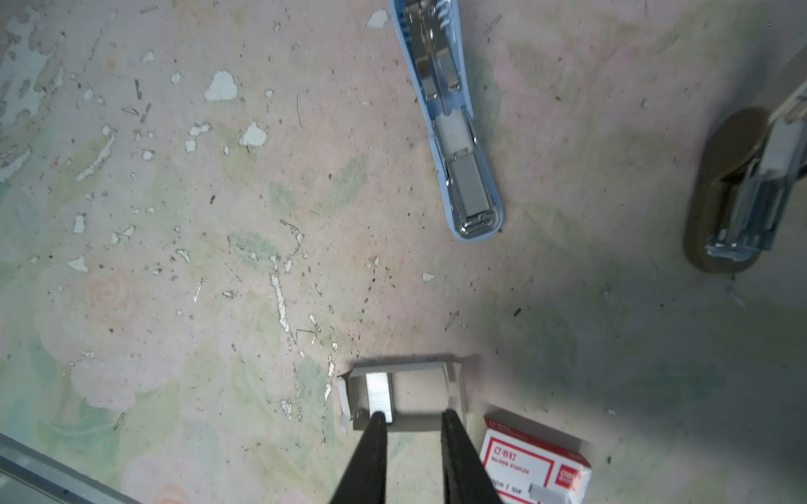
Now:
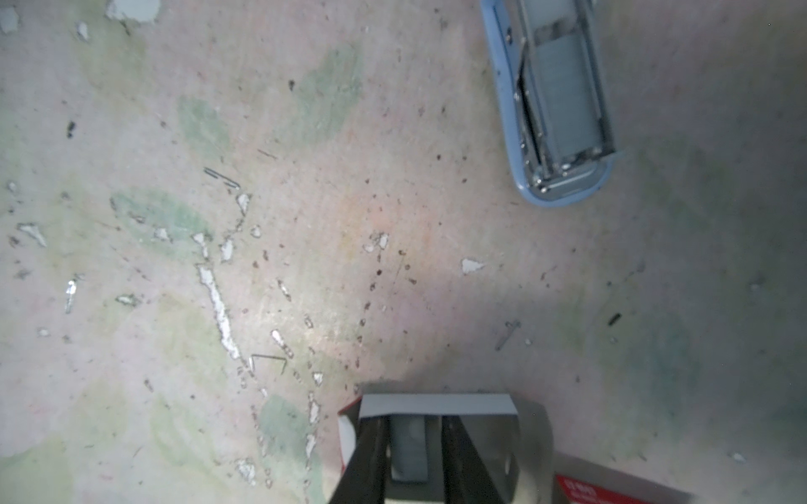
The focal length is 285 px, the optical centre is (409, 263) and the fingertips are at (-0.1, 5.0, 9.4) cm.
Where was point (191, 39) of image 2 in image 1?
[279, 154]
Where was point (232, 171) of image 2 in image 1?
[294, 222]
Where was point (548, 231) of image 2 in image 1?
[473, 257]
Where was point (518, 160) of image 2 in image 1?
[450, 216]
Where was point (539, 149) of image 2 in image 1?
[461, 210]
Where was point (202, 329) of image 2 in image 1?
[269, 312]
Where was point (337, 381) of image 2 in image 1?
[346, 348]
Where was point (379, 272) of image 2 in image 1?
[373, 280]
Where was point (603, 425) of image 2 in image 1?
[516, 384]
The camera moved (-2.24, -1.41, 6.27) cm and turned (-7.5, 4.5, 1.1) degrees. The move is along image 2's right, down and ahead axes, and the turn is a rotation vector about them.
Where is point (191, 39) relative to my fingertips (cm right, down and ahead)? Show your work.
Match in image 1: (279, 154)
Lens distortion: small
Without the rotation = (279, 154) rotated by (7.5, -4.5, -1.1) degrees = (239, 106)
Shift in y = 106 - 39 = 67 px
Pixels from centre = 106 - 263 = -157 px
Depth = (focal length × move down - pixels from centre × move ahead) / shift = (285 × (-1.41) - (-157) × 6.27) / 67 = (-401.85 - (-984.39)) / 67 = 582.54 / 67 = 8.7 cm
Right of the camera ≈ -6.7 cm
Down from the camera ≈ -6.4 cm
From the fingertips = (right, down, depth) - fingertips = (-6.7, -6.4, 8.7) - (-0.1, 5.0, 9.4) = (-6.6, -11.4, -0.7) cm
Between the fingers? no
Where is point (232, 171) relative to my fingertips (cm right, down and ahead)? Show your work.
Match in image 1: (294, 222)
Lens distortion: small
Without the rotation = (294, 222) rotated by (7.5, -4.5, -1.1) degrees = (262, 183)
Shift in x = 262 - 232 = 30 px
Pixels from centre = 262 - 409 = -147 px
Depth = (focal length × move right - pixels from centre × move ahead) / shift = (285 × (-2.24) - (-147) × 6.27) / 30 = (-638.4 - (-921.69)) / 30 = 283.29 / 30 = 9.4 cm
Right of the camera ≈ -5.9 cm
Down from the camera ≈ -2.9 cm
From the fingertips = (right, down, depth) - fingertips = (-5.9, -2.9, 9.4) - (-0.1, 5.0, 9.4) = (-5.8, -7.9, 0.0) cm
Between the fingers? no
